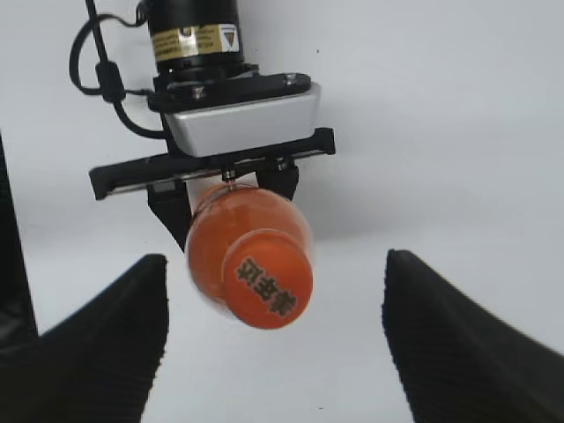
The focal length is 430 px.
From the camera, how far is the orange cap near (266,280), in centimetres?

14.6 cm

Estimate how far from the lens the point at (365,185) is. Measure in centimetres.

40.1 cm

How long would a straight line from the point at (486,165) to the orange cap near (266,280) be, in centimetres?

34.7 cm

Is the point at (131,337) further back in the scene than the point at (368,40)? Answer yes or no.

no

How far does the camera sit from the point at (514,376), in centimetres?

6.5 cm

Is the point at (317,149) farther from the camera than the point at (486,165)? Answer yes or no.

no

